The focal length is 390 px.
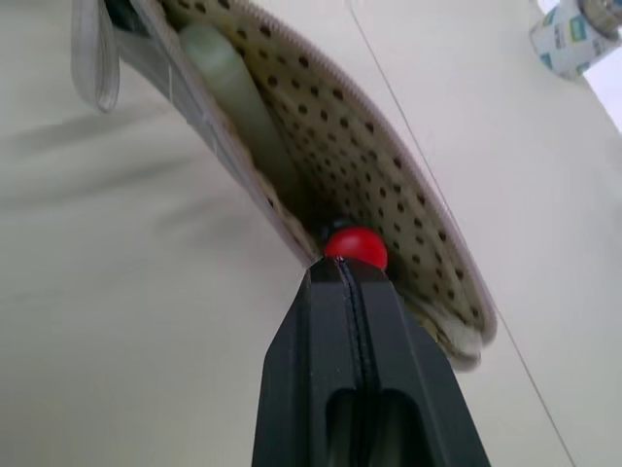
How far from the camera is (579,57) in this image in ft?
1.740

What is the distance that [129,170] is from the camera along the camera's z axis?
20.8 centimetres

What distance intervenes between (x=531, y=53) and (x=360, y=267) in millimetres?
595

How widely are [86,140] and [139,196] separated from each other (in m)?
0.041

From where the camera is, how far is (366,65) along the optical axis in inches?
14.02

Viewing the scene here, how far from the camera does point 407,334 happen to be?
0.066 meters

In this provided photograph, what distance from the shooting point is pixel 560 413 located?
29.4 centimetres

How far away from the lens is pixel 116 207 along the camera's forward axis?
0.201 meters

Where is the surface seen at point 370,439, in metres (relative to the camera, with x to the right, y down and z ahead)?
(0.010, 0.033, 0.061)

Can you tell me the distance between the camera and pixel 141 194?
8.14 inches

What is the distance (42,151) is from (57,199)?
0.028 metres

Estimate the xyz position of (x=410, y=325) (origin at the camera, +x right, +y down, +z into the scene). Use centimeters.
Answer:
(1.9, 1.7, 6.9)

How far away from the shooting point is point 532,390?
0.291m

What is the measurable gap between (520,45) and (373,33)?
27.8 cm

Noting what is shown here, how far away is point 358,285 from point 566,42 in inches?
24.25

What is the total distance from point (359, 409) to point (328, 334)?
0.49 inches

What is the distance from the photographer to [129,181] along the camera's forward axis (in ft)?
0.678

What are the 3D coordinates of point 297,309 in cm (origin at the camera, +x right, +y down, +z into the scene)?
(-0.2, 1.4, 7.3)
